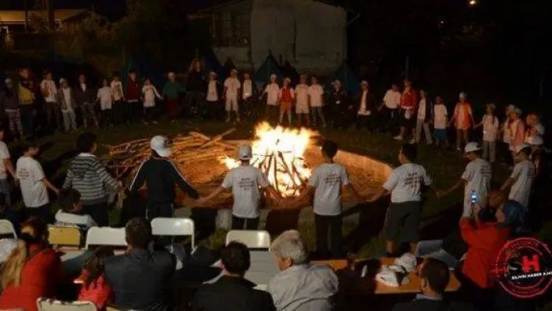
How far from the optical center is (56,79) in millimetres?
29750

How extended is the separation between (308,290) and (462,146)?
12654mm

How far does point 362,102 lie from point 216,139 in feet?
17.1

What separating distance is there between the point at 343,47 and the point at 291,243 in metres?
29.1

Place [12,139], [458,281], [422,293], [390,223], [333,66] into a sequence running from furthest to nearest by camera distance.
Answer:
[333,66], [12,139], [390,223], [458,281], [422,293]

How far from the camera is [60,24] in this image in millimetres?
51094

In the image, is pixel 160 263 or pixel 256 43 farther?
pixel 256 43

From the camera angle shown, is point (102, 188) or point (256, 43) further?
point (256, 43)

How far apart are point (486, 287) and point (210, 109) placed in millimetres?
15726

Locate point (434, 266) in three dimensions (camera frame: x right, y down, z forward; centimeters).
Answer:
(128, 90, 590)

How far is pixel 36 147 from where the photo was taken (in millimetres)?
11031

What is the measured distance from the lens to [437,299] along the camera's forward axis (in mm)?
5895

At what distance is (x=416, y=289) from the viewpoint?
737cm

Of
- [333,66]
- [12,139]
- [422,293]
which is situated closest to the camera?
[422,293]

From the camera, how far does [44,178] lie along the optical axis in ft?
36.0

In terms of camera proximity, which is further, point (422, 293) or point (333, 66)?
point (333, 66)

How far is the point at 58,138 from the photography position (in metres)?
19.5

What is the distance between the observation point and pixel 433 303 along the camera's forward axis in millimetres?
5848

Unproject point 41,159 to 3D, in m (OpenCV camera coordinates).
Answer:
(-5.48, 0.09, 17.12)

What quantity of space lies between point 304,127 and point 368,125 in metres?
1.83

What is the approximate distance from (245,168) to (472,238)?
3.54 m

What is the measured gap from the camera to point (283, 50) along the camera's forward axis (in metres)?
35.3

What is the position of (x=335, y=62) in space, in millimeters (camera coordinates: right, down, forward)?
(2848, -4430, 34938)
